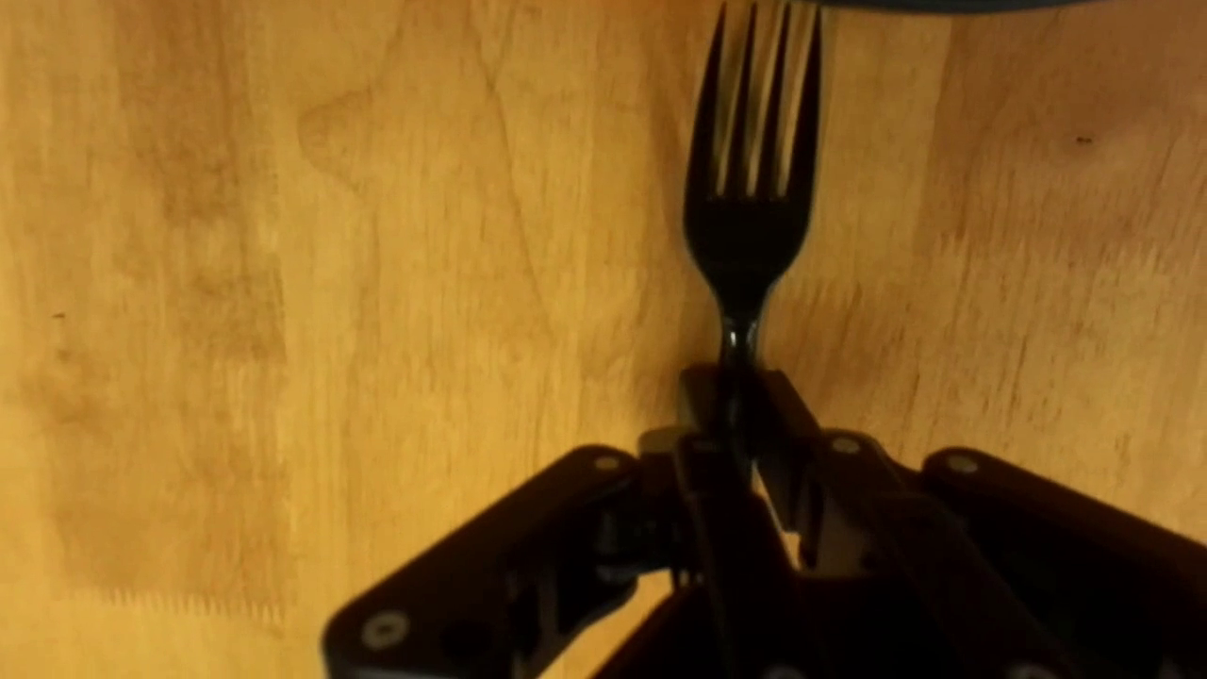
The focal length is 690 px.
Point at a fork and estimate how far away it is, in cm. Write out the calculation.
Position in the image: (743, 224)
Opposite edges: (686, 179), (812, 193)
Apparent size = sqrt((812 - 686)**2 + (193 - 179)**2) = 127 px
Real size ~ 2.8 cm
Distance from the camera = focal length * real size / apparent size = 690 * 2.8 / 127 = 15.2 cm
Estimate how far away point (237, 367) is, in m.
0.18
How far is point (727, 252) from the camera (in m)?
0.16
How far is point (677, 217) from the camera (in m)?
0.16
